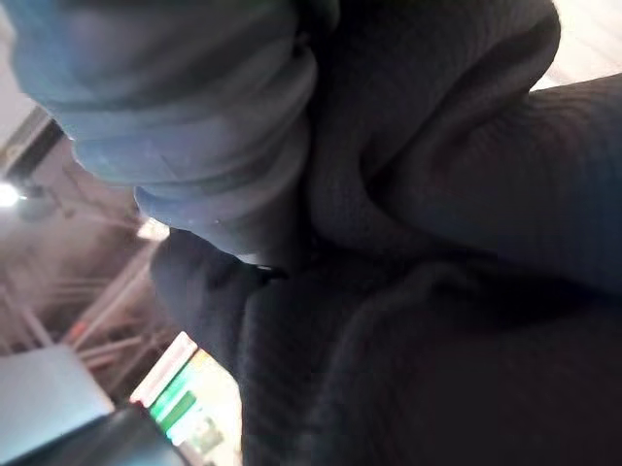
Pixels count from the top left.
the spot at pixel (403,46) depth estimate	65mm
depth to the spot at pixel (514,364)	64mm
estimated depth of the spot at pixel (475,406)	60mm
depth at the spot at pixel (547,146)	49mm
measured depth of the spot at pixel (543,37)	70mm
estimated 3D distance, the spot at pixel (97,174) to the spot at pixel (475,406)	99mm
